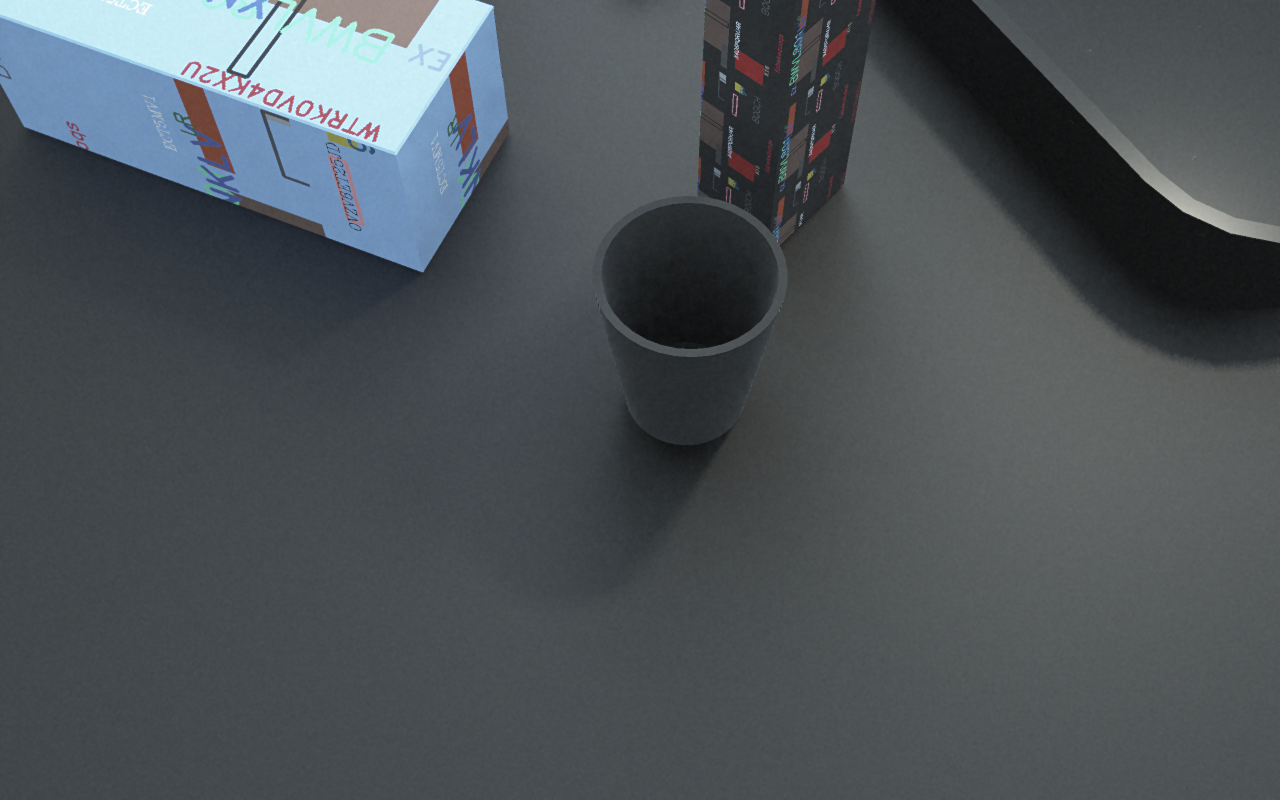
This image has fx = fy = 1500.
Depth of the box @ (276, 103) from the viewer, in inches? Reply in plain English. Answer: In this image, the depth of the box @ (276, 103) is roughly 21.4 inches.
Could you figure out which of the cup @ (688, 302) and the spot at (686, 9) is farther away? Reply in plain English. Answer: For the cup @ (688, 302) versus the spot at (686, 9), the deeper object is the spot at (686, 9).
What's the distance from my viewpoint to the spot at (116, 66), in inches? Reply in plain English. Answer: The spot at (116, 66) has a depth from the camera of 22.1 inches.
